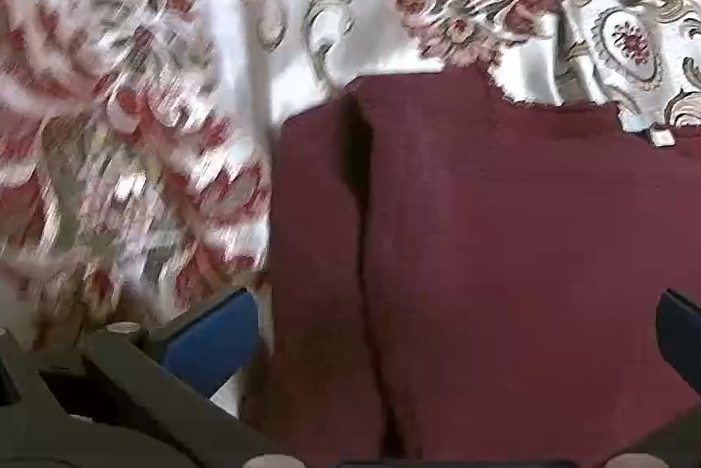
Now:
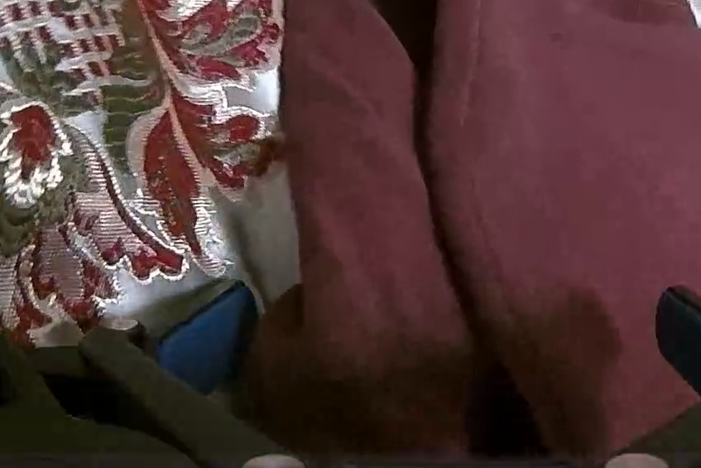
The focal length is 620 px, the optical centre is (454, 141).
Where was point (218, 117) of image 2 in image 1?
[227, 255]
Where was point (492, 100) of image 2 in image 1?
[420, 230]
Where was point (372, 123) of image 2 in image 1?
[323, 259]
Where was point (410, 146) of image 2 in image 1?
[350, 272]
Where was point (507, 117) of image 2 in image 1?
[432, 241]
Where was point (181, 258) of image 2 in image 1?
hidden
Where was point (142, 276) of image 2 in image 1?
hidden
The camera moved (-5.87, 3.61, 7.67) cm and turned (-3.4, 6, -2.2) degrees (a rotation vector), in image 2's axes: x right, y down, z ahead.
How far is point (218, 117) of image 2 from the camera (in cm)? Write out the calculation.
In image 1: (227, 255)
Lens distortion: too large to triangulate
Depth by eye ≈ 15.3 cm
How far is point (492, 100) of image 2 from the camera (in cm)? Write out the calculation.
In image 1: (420, 230)
Lens distortion: small
Without the rotation = (420, 230) rotated by (3.4, -6, 2.2) degrees = (352, 191)
Shift in x = 352 - 492 = -140 px
Pixels from centre = 352 - 454 = -102 px
Depth = (focal length · move right - pixels from centre · move ahead) / shift = (620 · (-5.87) - (-102) · 7.67) / (-140) = (-3639.4 - (-782.34)) / (-140) = -2857.06 / (-140) = 20.4 cm
